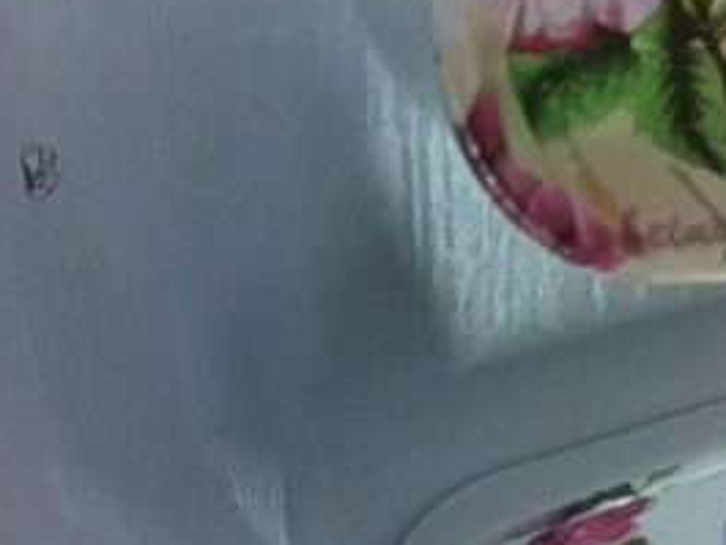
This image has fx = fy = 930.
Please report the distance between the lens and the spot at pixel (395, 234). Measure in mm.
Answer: 90 mm.
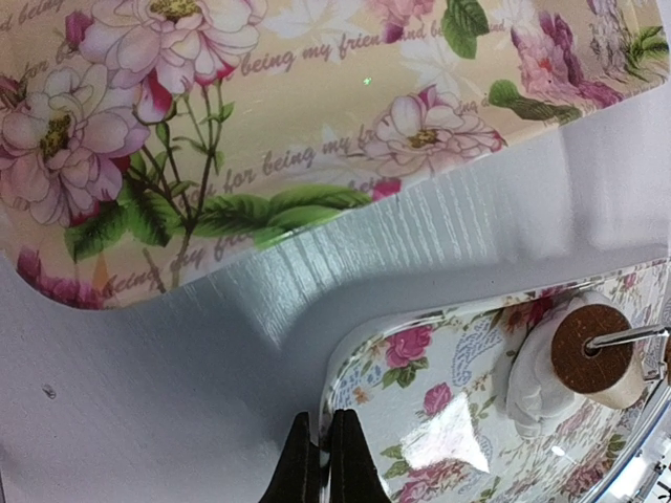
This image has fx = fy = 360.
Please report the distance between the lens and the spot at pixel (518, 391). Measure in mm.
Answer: 119 mm.
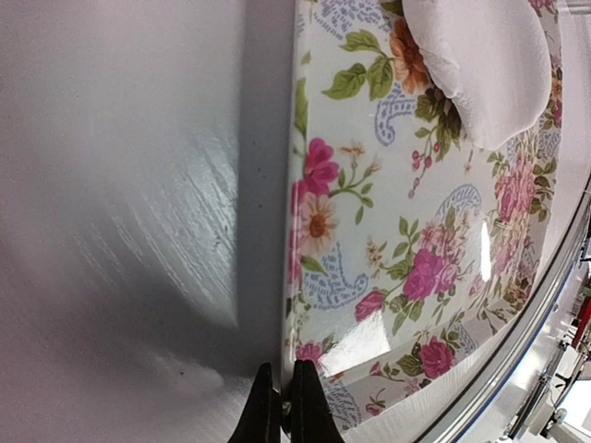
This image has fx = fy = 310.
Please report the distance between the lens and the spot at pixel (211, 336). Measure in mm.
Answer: 85 mm.
